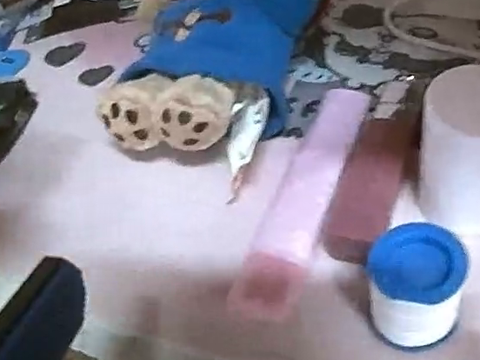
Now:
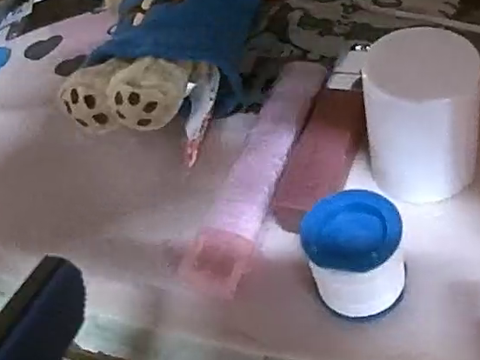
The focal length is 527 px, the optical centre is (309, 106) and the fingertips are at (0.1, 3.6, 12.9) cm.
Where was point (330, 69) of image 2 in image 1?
[373, 98]
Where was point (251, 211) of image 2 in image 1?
[302, 238]
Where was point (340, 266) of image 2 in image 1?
[409, 298]
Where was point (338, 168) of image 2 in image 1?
[390, 198]
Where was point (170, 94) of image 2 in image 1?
[221, 115]
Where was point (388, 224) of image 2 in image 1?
[454, 258]
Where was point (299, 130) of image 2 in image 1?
[347, 158]
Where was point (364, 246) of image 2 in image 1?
[429, 278]
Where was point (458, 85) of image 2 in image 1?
out of view
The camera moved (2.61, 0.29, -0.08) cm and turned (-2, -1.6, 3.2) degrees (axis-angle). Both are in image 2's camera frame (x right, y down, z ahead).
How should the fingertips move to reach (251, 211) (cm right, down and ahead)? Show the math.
Same point in image 1: (302, 238)
Lens distortion: small
With the camera's turn undone = (302, 238) rotated by (2, 1.6, -3.2) degrees = (324, 218)
Shift in x = 324 − 251 = 73 px
Pixels from centre = 324 − 309 = 15 px
Depth = (focal length × move right − pixels from centre × move ahead) ÷ shift = (527 × 2.61 − 15 × (-0.08)) ÷ 73 = (1375.47 − (-1.2)) ÷ 73 = 1376.67 ÷ 73 = 18.9 cm
Right of the camera = (x − centre x) × depth ÷ focal length = (251 − 309) × 18.9 ÷ 527 = -2.1 cm
Down from the camera = (y − centre y) × depth ÷ focal length = (211 − 106) × 18.9 ÷ 527 = 3.8 cm
From the fingertips = (right, down, depth) − fingertips = (-2.1, 3.8, 18.9) − (0.1, 3.6, 12.9) = (-2.2, 0.2, 6.0) cm
Would closing now pinch that exact spot? no
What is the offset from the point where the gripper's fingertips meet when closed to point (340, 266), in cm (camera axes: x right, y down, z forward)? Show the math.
Same point in image 1: (409, 298)
Lens distortion: large, but it has little effect on this depth
With the camera's turn undone = (409, 298) rotated by (2, 1.6, -3.2) degrees = (433, 272)
Shift in x = 433 − 340 = 93 px
Pixels from centre = 433 − 309 = 124 px
Depth = (focal length × move right − pixels from centre × move ahead) ÷ shift = (527 × 2.61 − 124 × (-0.08)) ÷ 93 = (1375.47 − (-9.92)) ÷ 93 = 1385.39 ÷ 93 = 14.9 cm
Right of the camera ≈ 0.9 cm
Down from the camera ≈ 4.7 cm
From the fingertips = (right, down, depth) − fingertips = (0.9, 4.7, 14.9) − (0.1, 3.6, 12.9) = (0.8, 1.1, 2.0) cm
Would closing now pinch that exact spot? no
